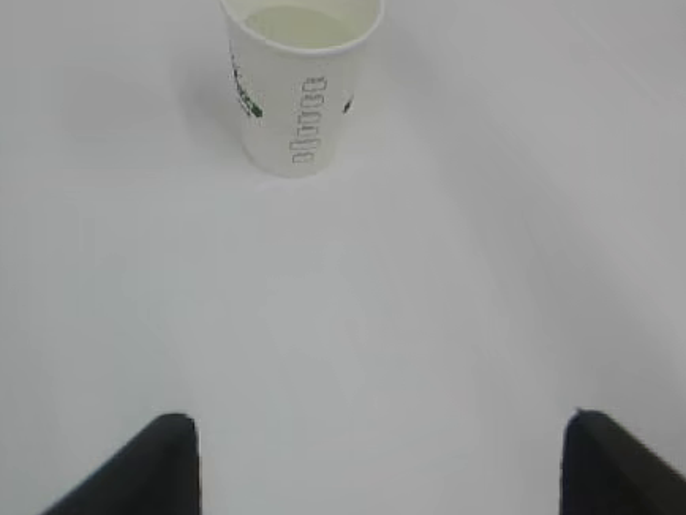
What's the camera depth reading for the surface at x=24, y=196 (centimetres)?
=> It's 44.8cm away.
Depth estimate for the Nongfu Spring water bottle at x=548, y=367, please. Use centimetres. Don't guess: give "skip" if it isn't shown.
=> skip
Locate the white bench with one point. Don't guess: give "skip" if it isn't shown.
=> x=383, y=308
